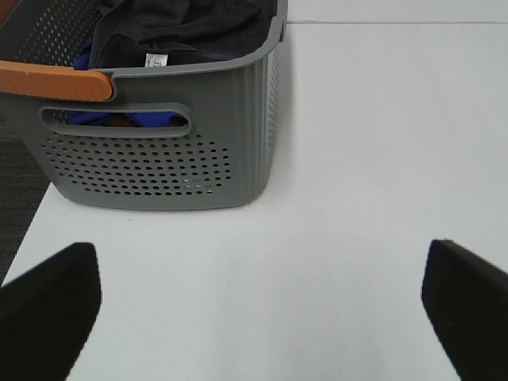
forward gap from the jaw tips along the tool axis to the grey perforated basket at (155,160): 25.0 centimeters.
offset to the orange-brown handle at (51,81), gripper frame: Left: 14.7 centimeters, up: 2.1 centimeters and forward: 19.8 centimeters.
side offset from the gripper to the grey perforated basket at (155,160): Left: 9.3 centimeters.
